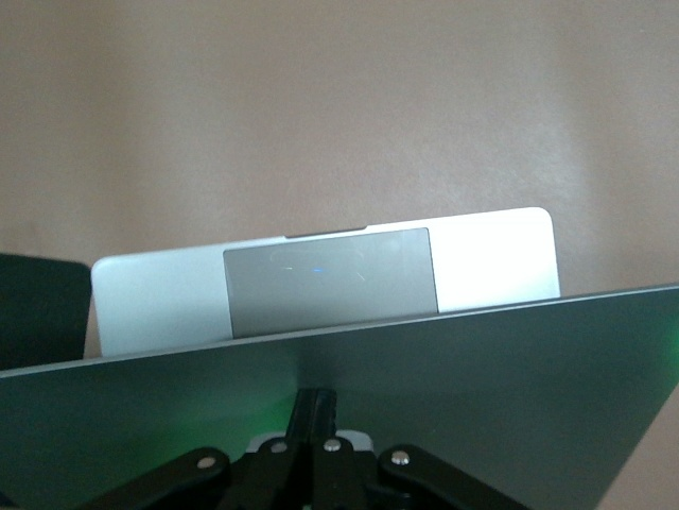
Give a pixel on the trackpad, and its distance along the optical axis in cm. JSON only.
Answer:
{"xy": [330, 278], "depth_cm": 27.1}

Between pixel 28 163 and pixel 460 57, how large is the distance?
0.299m

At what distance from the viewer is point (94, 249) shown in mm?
268

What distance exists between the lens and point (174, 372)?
0.503ft

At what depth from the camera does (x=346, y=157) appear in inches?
10.92

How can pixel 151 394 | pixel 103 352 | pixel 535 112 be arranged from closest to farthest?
pixel 151 394
pixel 103 352
pixel 535 112

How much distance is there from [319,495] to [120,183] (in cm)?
25.2

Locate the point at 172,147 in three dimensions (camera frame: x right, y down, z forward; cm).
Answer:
(-11.3, -7.5, 27.2)

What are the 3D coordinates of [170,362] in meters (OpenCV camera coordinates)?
(-0.064, 0.038, 0.152)

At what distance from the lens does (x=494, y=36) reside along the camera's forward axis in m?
0.283

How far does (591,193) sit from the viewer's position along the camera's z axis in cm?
28.4

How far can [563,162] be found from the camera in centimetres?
28.3

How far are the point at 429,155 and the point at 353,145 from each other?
52 millimetres

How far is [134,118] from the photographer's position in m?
0.272

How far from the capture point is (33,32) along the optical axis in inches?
10.63

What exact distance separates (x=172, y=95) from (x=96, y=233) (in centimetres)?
10.5

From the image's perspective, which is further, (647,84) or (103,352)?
(647,84)

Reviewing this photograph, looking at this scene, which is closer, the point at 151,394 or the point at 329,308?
the point at 151,394
